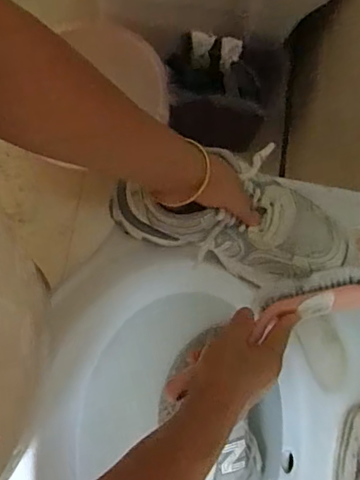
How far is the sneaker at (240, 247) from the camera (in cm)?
49.5
